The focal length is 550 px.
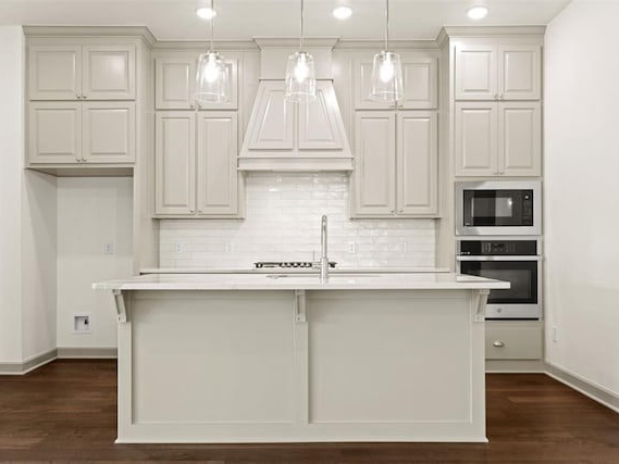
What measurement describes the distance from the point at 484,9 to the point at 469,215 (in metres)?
1.68

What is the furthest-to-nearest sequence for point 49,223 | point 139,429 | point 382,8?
1. point 49,223
2. point 382,8
3. point 139,429

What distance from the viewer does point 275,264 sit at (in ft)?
16.5

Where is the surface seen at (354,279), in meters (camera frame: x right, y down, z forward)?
(0.25, 0.27, 3.06)

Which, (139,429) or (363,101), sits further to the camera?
(363,101)

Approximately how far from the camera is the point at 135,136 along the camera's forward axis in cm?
480

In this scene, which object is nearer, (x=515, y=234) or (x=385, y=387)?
(x=385, y=387)

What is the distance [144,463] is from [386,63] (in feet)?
7.79

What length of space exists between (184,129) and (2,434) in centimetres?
288

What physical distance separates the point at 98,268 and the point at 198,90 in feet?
10.3

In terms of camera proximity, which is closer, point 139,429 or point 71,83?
point 139,429

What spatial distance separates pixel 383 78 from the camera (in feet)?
9.30

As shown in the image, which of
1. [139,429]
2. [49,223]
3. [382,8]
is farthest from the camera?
[49,223]

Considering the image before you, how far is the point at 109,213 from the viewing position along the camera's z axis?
5369 millimetres

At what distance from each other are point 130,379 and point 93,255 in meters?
2.68

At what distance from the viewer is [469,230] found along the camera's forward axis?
476 cm

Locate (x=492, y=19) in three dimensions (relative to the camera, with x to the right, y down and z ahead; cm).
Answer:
(153, -178, 460)

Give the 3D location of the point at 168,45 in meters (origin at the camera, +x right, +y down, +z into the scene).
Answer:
(-1.31, -1.73, 5.08)

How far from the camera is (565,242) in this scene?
14.4ft

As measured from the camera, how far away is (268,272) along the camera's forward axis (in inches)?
192

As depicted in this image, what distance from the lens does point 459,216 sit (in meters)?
4.77

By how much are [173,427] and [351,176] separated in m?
2.84

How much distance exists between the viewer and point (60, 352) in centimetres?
531
